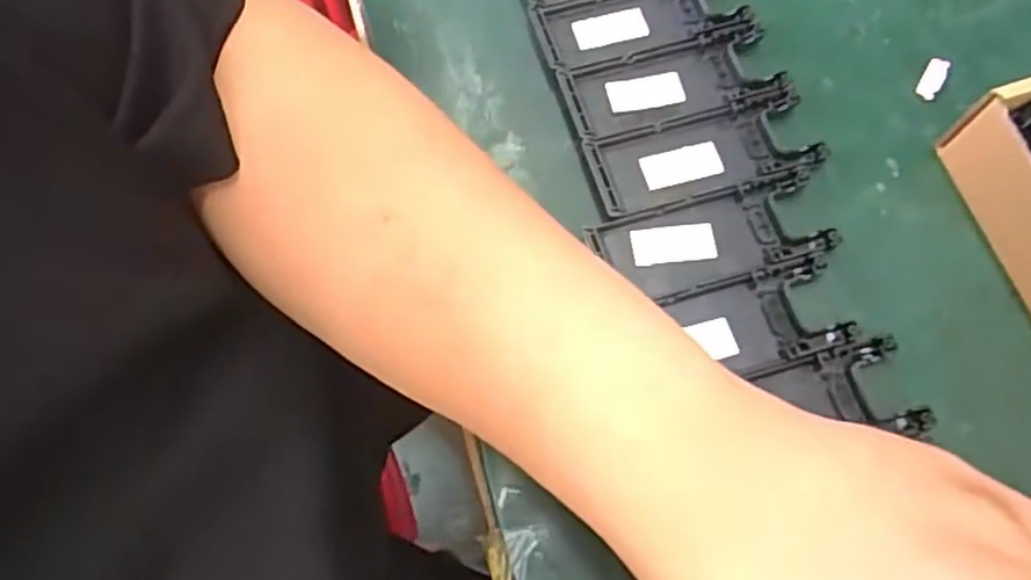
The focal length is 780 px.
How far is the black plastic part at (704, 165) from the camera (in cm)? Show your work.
Edges: (593, 187), (825, 146)
Real size ≈ 10.6 cm
Apparent size = √((825 − 593)² + (187 − 146)²) = 236 px
Depth = focal length × real size / apparent size = 780 × 10.6 / 236 = 35.0 cm
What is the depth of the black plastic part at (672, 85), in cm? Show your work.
Edges: (572, 125), (784, 74)
Real size ≈ 10.3 cm
Apparent size = √((784 − 572)² + (125 − 74)²) = 218 px
Depth = focal length × real size / apparent size = 780 × 10.3 / 218 = 36.9 cm
